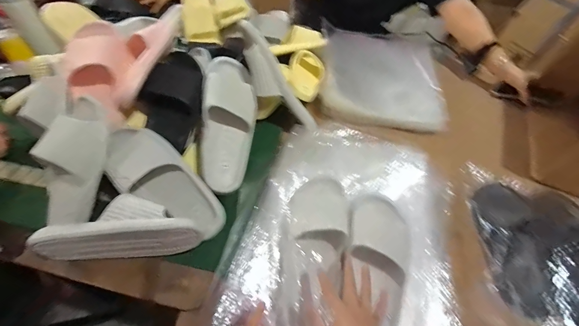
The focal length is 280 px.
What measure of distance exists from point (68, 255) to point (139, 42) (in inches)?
15.57

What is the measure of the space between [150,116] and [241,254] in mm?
336

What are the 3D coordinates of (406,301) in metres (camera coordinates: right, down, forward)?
(0.188, 0.223, 0.450)

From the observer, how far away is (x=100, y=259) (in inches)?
19.09

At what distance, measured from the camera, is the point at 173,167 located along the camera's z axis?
1.650ft

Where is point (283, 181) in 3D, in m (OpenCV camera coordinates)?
(-0.012, 0.036, 0.560)

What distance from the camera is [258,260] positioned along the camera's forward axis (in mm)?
492

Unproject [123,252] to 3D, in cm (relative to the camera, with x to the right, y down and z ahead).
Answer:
(-28.3, 15.3, 47.7)

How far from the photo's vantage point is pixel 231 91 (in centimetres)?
57.9

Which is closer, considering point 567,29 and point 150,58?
point 150,58

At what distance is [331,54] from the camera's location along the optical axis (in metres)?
0.808

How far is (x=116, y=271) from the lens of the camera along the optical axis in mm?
477

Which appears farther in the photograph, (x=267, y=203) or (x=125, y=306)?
(x=125, y=306)

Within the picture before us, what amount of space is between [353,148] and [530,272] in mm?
376

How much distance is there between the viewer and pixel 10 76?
2.359 feet

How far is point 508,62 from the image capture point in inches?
30.22

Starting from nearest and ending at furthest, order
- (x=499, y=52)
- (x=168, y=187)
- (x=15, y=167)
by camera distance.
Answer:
(x=168, y=187) < (x=15, y=167) < (x=499, y=52)

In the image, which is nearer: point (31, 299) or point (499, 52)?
point (499, 52)

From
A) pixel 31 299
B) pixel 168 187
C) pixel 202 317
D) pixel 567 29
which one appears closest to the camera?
pixel 202 317

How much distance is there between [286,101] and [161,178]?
1.019 ft

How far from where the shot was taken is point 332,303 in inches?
16.45

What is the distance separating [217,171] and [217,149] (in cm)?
4.5

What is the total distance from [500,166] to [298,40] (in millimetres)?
629
